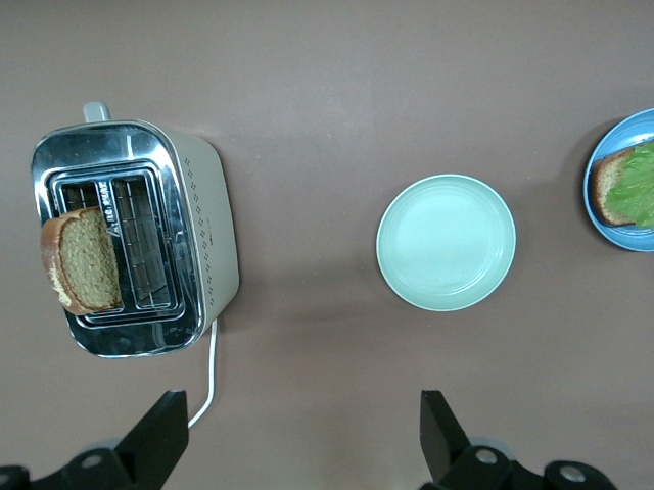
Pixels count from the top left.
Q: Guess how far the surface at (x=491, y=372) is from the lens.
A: Approximately 621 mm
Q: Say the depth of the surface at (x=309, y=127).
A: Approximately 559 mm
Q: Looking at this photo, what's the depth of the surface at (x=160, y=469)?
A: Approximately 128 mm
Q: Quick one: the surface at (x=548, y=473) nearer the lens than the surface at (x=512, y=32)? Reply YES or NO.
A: YES
